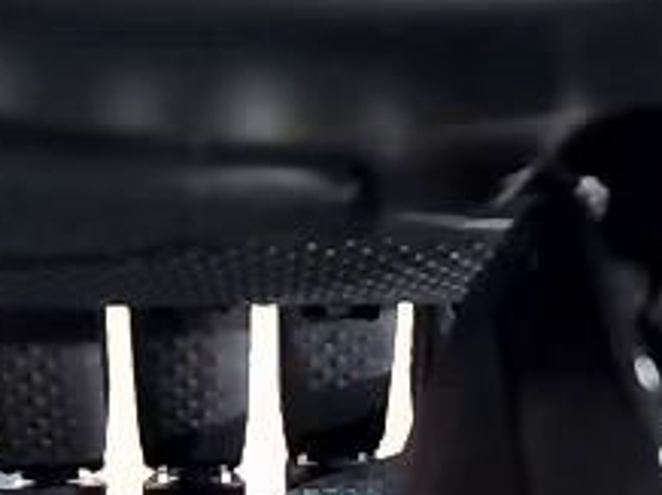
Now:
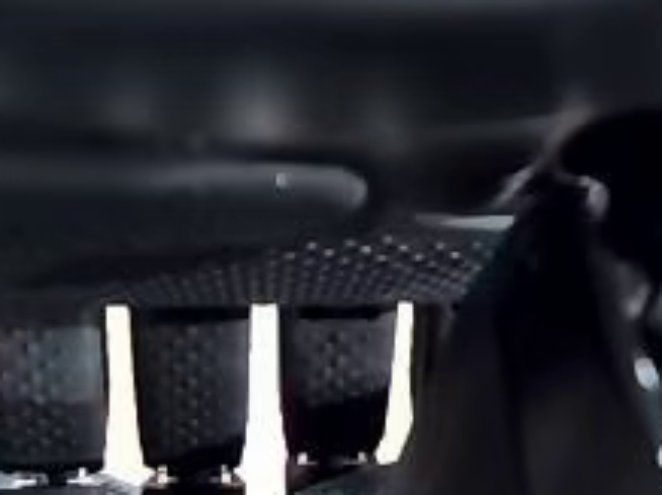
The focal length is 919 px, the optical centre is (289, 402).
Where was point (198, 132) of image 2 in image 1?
on the gripper
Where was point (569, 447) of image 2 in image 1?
on the gripper
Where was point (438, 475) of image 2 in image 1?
on the gripper
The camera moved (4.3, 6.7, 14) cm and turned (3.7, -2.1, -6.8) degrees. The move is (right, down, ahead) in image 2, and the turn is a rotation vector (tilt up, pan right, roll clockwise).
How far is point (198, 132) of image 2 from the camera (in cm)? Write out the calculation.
Same point in image 1: it moves with the camera, so can't triangulate
Depth ≈ 6.1 cm
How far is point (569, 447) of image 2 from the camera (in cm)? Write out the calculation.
Same point in image 1: it moves with the camera, so can't triangulate
Depth ≈ 6.8 cm
